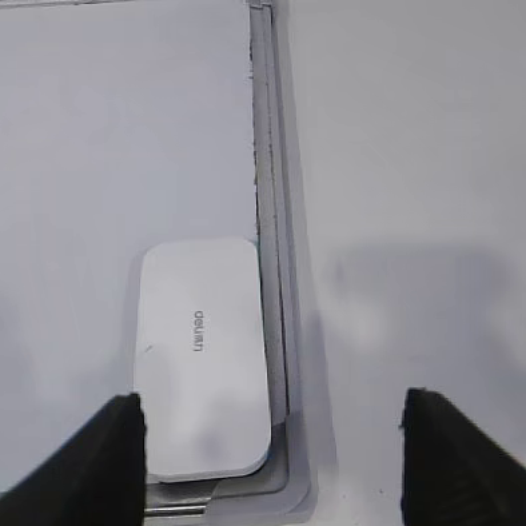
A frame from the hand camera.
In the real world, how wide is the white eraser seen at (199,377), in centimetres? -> 6.0 cm
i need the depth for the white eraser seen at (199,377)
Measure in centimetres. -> 30.0 cm
